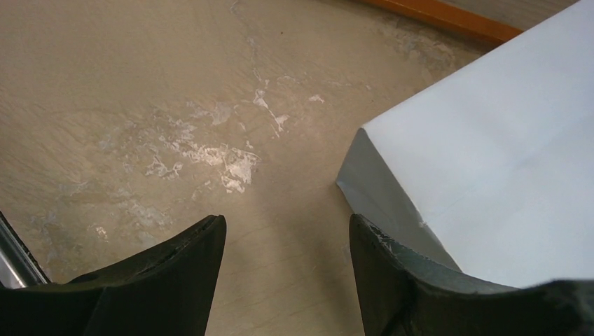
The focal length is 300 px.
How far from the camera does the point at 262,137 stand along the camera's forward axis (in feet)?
0.815

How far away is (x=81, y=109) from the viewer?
0.231m

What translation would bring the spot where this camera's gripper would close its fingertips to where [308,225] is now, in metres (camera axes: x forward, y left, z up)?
(0.092, -0.013, -0.020)

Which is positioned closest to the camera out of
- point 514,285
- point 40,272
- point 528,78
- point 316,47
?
point 514,285

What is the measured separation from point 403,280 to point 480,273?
0.252ft

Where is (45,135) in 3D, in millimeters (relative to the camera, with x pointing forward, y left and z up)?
(223, 191, 27)

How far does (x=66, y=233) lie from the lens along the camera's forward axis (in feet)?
0.700

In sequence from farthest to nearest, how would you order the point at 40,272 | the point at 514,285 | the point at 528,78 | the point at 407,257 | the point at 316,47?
the point at 316,47
the point at 40,272
the point at 528,78
the point at 514,285
the point at 407,257

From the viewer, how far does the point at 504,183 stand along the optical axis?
0.454ft

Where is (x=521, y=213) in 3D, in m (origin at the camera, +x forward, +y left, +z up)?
(0.134, -0.099, -0.019)

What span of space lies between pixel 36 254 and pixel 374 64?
1.004ft

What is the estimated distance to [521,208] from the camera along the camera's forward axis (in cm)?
13.5

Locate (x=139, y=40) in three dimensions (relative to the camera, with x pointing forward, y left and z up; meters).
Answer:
(0.248, 0.134, 0.108)

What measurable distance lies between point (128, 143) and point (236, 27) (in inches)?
5.26

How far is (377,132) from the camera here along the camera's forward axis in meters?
0.143

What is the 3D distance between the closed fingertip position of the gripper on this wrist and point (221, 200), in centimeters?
10.1

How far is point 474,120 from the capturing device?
0.484 feet

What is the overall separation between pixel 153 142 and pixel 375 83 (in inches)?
7.73

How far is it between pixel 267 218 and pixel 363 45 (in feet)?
0.599

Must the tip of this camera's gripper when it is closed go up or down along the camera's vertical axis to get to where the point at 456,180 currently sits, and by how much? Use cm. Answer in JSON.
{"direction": "up", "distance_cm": 1.9}

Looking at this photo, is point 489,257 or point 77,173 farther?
point 77,173

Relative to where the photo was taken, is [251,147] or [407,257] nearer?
[407,257]

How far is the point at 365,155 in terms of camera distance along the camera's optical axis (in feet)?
0.517

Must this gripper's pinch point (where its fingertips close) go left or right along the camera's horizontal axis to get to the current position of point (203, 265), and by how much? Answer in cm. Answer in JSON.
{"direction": "left", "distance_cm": 2.9}

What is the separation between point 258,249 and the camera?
9.11 inches

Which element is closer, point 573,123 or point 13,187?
point 573,123

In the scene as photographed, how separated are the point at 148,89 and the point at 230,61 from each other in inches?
2.74
